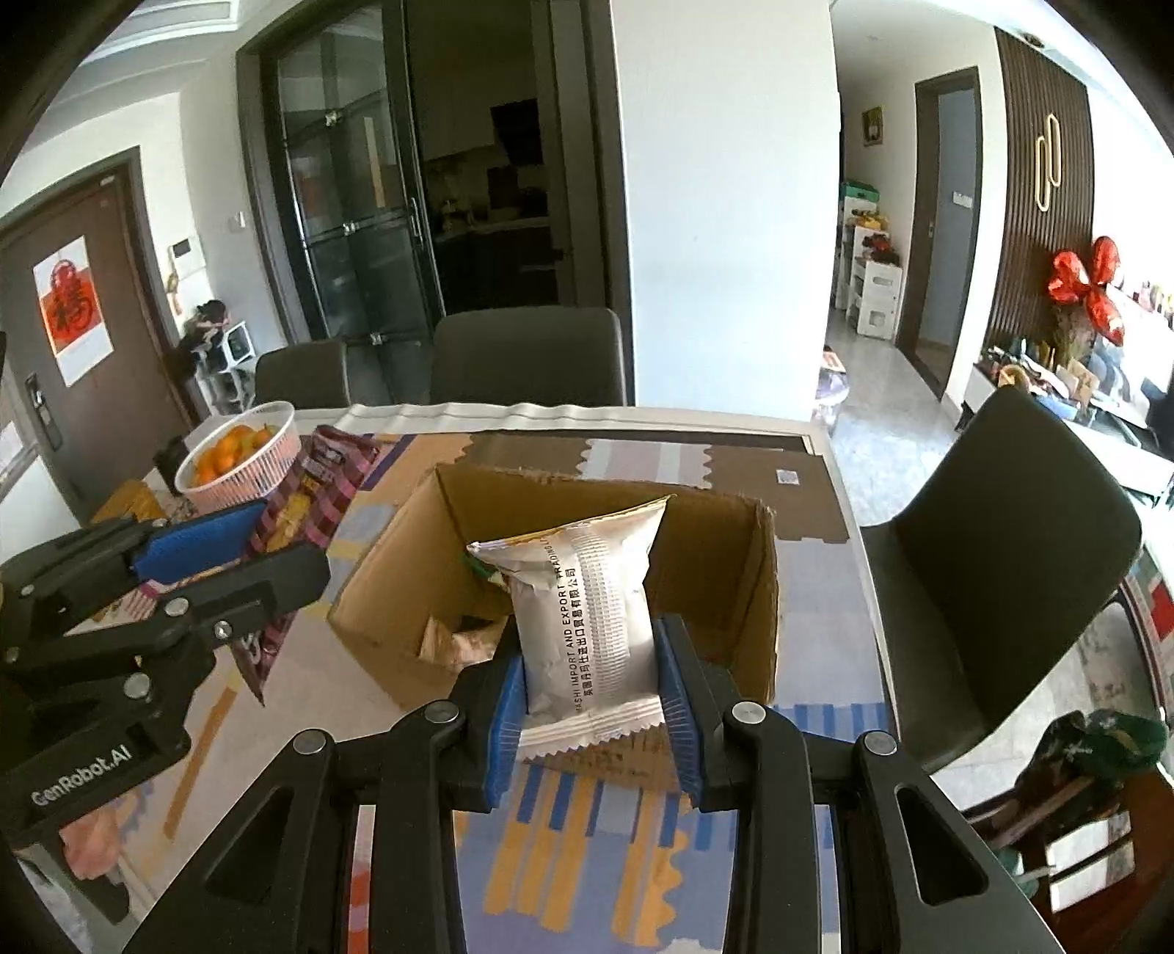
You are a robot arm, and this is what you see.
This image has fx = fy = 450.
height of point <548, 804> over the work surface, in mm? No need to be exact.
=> 0 millimeters
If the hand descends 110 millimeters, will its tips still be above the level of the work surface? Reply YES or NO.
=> YES
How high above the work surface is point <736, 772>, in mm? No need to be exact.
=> 255 millimeters
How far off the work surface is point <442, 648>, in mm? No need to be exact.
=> 60 millimeters
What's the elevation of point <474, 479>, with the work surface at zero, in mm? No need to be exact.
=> 146 millimeters
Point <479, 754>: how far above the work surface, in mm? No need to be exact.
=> 256 millimeters
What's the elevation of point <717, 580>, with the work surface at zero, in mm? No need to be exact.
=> 78 millimeters
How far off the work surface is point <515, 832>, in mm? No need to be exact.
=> 0 millimeters
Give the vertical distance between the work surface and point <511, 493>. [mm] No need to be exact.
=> 137 millimeters
